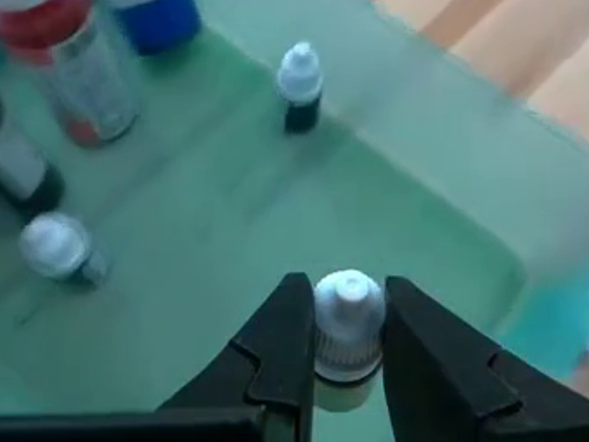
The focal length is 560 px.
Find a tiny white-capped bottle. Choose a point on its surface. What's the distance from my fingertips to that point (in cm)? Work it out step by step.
Where the fingertips would meet: at (361, 309), depth ≈ 11.0 cm
Tiny white-capped bottle: at (298, 71), depth ≈ 21.4 cm
Forward = object depth - fingertip depth = 21.4 - 11.0 = 10.4 cm
Right of the fingertips ≈ -1.4 cm
Down from the fingertips ≈ -7.2 cm
Distance = √(forward² + right² + down²) = √(10.4² + (-1.4)² + (-7.2)²) = 12.7 cm
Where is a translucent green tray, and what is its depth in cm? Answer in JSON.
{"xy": [437, 189], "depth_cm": 24.4}
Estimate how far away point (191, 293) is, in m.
0.225
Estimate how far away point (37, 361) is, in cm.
21.3
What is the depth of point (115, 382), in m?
0.212
